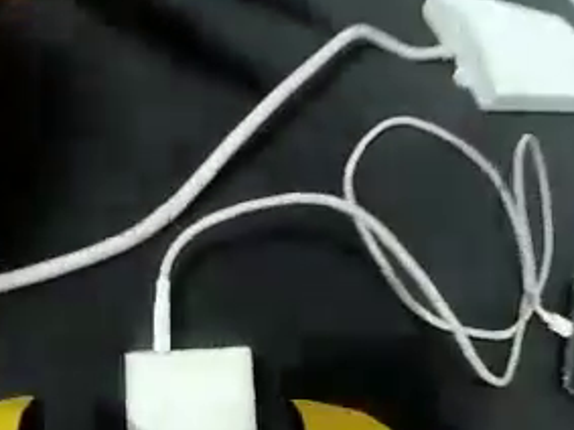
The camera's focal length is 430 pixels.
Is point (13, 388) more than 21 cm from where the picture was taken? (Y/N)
N
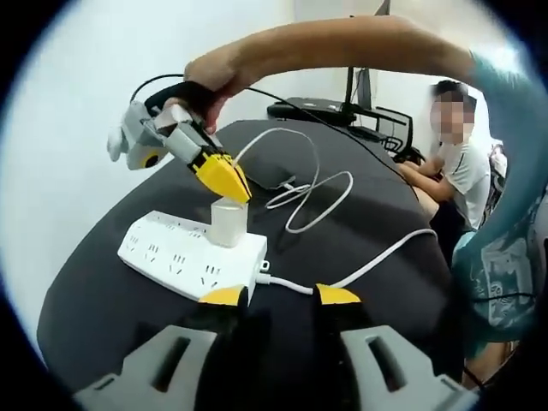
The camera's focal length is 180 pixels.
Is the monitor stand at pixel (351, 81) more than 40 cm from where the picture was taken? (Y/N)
Y
